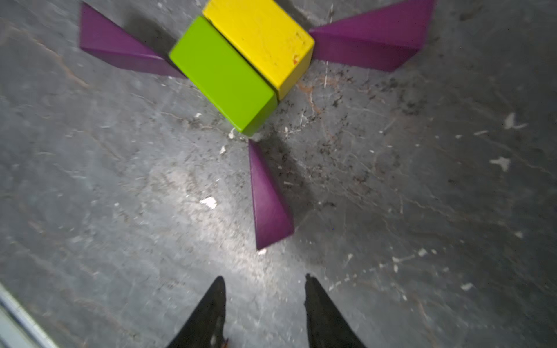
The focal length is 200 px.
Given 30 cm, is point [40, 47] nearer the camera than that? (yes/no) yes
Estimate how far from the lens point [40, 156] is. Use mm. approximately 160 mm
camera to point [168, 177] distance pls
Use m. approximately 0.150 m
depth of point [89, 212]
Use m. approximately 0.160 m
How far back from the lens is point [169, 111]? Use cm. approximately 14.5 cm
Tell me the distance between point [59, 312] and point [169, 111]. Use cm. approximately 19.4 cm
